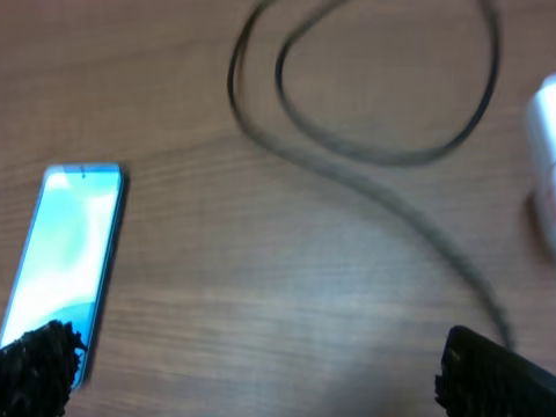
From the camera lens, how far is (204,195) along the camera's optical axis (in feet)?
0.913

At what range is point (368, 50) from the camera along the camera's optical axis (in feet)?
0.950

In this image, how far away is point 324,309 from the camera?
0.235 metres

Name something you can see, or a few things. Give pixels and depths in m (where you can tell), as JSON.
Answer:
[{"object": "cable", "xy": [351, 148]}, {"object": "phone", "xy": [71, 250], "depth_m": 0.277}]

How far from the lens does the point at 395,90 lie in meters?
0.274

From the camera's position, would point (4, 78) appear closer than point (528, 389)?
No

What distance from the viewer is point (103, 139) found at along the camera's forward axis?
1.034 ft

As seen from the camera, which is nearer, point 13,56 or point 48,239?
point 48,239

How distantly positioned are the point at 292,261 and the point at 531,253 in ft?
0.461

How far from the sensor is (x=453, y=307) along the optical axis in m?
0.222

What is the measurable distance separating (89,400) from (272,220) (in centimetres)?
17.3

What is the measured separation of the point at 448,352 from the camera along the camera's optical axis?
0.313ft

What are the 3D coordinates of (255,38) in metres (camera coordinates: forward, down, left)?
(0.317, -0.144, 0.019)

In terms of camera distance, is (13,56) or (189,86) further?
(13,56)

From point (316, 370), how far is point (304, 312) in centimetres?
3.4

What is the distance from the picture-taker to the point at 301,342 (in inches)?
9.13

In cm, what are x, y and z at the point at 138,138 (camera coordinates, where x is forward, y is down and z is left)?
(30.7, -5.8, 11.6)

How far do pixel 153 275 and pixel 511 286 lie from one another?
0.747ft
